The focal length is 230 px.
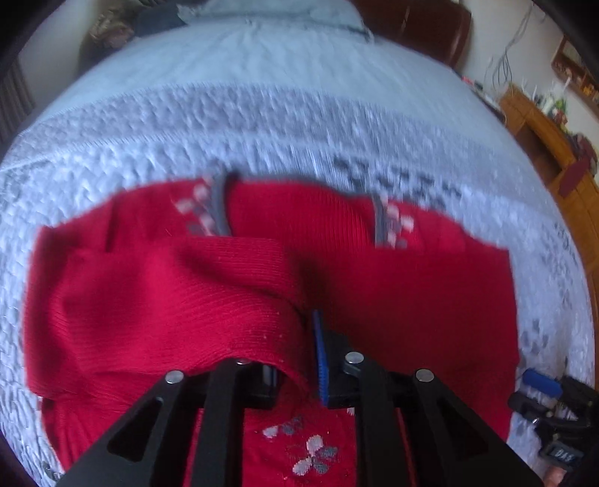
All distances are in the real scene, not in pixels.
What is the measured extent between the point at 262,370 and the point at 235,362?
11 mm

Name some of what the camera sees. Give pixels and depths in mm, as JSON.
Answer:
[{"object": "red knit sweater", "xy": [411, 292], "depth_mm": 162}]

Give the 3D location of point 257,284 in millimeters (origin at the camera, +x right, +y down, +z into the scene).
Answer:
(-23, 17, 129)

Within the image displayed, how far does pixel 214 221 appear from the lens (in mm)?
165

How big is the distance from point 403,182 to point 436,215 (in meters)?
0.053

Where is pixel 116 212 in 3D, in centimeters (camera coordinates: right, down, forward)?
(-15.2, -3.6, 14.6)

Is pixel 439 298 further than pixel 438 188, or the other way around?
pixel 438 188

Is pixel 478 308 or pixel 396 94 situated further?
pixel 396 94

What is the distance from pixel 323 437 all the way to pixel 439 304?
0.133m

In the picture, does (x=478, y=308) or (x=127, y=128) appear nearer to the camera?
(x=478, y=308)

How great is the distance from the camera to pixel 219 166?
0.649ft

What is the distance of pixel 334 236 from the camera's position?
177 mm

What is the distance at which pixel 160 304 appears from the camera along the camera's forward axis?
0.374 feet

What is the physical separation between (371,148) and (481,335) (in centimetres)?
24.2

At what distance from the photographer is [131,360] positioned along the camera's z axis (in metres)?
0.099

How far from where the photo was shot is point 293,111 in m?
0.264

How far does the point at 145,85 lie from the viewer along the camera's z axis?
26.1cm

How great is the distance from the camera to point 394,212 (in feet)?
0.659
